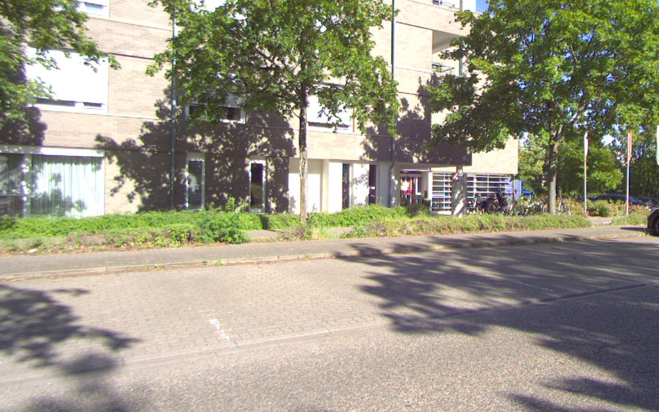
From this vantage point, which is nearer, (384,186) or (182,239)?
(182,239)

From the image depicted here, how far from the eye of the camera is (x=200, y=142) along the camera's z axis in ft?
55.3

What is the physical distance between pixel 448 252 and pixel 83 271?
6.79 meters

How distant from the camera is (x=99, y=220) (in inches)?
515

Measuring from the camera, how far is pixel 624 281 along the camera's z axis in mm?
7556

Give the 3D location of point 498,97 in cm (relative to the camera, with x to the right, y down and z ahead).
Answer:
(606, -371, 1666)

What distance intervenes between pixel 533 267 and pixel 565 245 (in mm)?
3217

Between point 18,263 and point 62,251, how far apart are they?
1143 mm

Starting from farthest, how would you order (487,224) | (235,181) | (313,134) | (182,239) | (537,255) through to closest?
1. (313,134)
2. (235,181)
3. (487,224)
4. (182,239)
5. (537,255)

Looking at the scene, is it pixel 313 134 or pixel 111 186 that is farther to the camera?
pixel 313 134

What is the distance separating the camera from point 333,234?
12.9 metres

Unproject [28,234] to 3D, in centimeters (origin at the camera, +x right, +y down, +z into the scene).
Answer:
(-590, 52, 1014)

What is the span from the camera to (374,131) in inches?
777

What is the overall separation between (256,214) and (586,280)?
9.82m

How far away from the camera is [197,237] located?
1118cm

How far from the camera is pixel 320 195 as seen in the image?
1971cm

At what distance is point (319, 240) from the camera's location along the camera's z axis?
1144 cm

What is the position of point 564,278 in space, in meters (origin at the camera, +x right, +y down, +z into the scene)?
(3.87, 1.15, 7.70)

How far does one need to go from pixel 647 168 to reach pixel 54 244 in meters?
47.5

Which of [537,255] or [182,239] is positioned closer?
[537,255]

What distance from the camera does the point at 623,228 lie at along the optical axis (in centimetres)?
1475

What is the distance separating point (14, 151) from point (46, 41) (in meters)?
4.17

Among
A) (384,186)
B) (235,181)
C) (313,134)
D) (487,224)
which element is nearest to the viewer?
(487,224)
